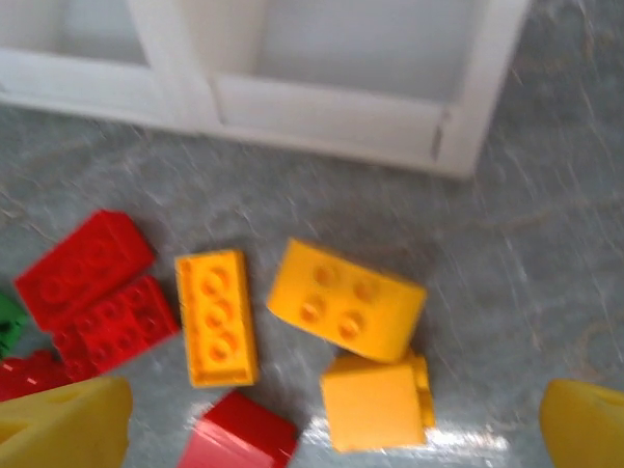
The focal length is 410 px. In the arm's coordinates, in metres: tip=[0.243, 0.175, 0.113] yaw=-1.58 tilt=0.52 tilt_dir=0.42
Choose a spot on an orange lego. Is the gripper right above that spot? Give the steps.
Orange lego: at (365, 310)
Where the gripper would land: (376, 340)
Gap right in the image ≈ -0.004 m
Gap up in the image ≈ 0.011 m
Image right, in the arm's axes = (cos(yaw), sin(yaw)) = (cos(-1.58), sin(-1.58)) = (-0.009, -1.000)
Image up, in the arm's axes = (-sin(yaw), cos(yaw)) = (1.000, -0.009)
Move = gap right × image right + gap up × image up = -0.004 × (-0.009, -1.000) + 0.011 × (1.000, -0.009) = (0.011, 0.004) m
Target = tip + move = (0.243, 0.175) + (0.011, 0.004) = (0.254, 0.179) m
Length of the move = √(0.011² + 0.004²) = 0.012 m
Lined up (within 0.02 m)? 0.012 < 0.02, so yes
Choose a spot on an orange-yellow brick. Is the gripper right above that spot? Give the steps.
Orange-yellow brick: at (220, 341)
Where the gripper would land: (376, 340)
Gap right in the image ≈ -0.078 m
Gap up in the image ≈ -0.010 m
Image right, in the arm's axes = (cos(yaw), sin(yaw)) = (cos(-1.58), sin(-1.58)) = (-0.009, -1.000)
Image up, in the arm's axes = (-sin(yaw), cos(yaw)) = (1.000, -0.009)
Move = gap right × image right + gap up × image up = -0.078 × (-0.009, -1.000) + (-0.010) × (1.000, -0.009) = (-0.009, 0.078) m
Target = tip + move = (0.243, 0.175) + (-0.009, 0.078) = (0.234, 0.253) m
Length of the move = √((-0.009)² + 0.078²) = 0.079 m
Lined up (within 0.02 m)? 0.079 ≥ 0.02, so no
